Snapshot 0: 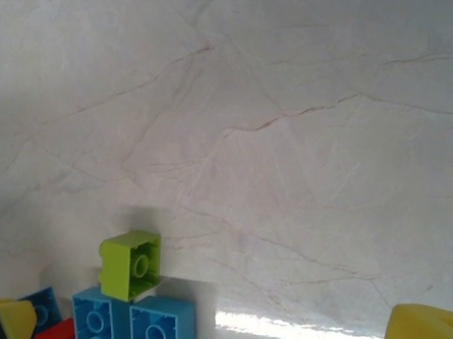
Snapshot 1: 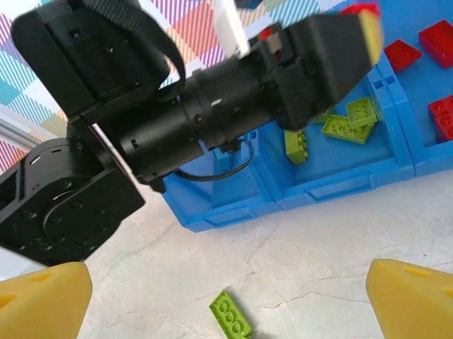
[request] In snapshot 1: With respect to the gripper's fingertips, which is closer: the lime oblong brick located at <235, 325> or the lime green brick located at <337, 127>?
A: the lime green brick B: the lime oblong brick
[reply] B
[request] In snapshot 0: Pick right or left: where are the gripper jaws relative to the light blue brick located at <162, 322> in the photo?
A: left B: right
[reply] B
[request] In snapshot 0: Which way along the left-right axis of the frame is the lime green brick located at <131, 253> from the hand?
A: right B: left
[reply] B
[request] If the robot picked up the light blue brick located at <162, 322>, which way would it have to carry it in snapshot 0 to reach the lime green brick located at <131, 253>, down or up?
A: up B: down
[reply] A
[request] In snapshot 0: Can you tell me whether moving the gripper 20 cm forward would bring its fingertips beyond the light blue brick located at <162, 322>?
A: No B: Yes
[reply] B
